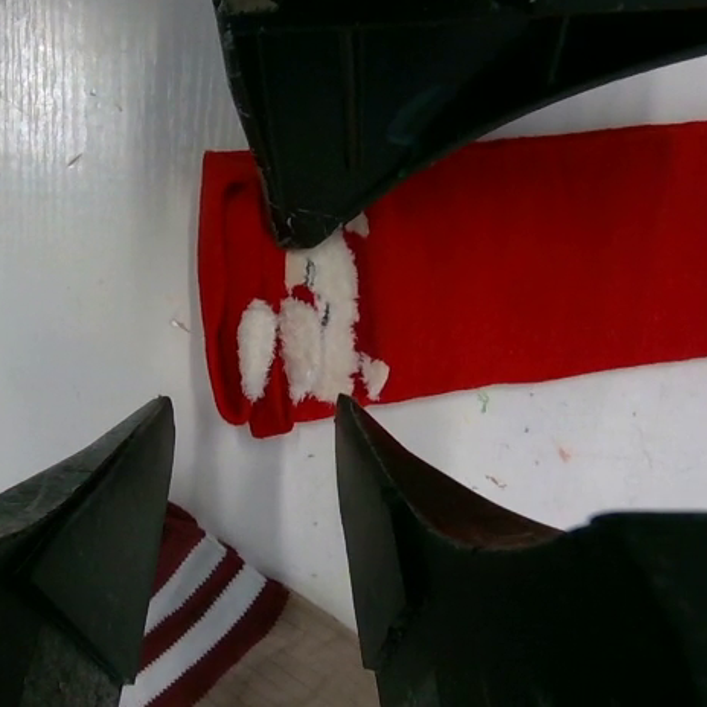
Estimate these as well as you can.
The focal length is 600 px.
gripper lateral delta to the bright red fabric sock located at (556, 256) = 10 cm to the right.
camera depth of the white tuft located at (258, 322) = 19 cm.
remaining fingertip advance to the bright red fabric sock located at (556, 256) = 7 cm.
